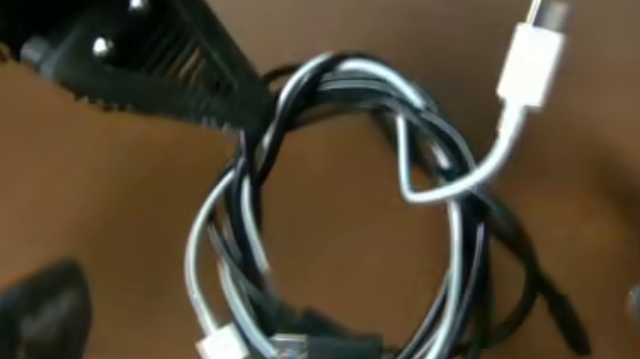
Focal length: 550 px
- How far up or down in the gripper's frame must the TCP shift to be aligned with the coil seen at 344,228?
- It's 175 millimetres down in the gripper's frame.
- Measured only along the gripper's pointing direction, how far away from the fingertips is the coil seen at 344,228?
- The coil seen at 344,228 is 257 millimetres ahead.
